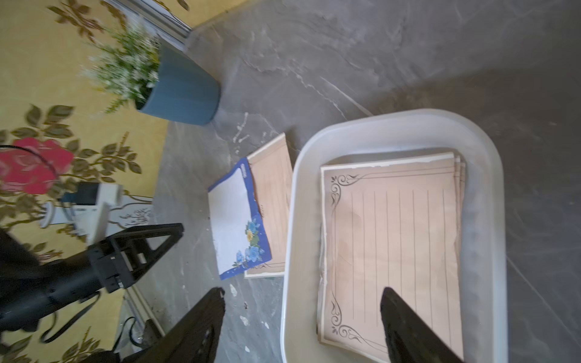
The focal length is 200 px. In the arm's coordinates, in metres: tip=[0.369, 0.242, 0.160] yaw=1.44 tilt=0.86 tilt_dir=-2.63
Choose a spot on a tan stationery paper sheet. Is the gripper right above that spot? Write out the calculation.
Tan stationery paper sheet: at (392, 203)
Spot straight below the gripper: (378, 259)
Gap right in the image ≈ 0.017 m
Gap up in the image ≈ 0.053 m
Image right, in the arm's axes = (cos(yaw), sin(yaw)) = (cos(1.44), sin(1.44)) = (0.130, 0.991)
Image up, in the arm's axes = (-sin(yaw), cos(yaw)) = (-0.991, 0.130)
Move = gap right × image right + gap up × image up = 0.017 × (0.130, 0.991) + 0.053 × (-0.991, 0.130) = (-0.050, 0.024) m
Goal = tip + move = (0.369, 0.242) + (-0.050, 0.024) = (0.319, 0.266) m
Length of the move = √((-0.050)² + 0.024²) = 0.055 m
Lined up (within 0.02 m)? 0.055 ≥ 0.02, so no
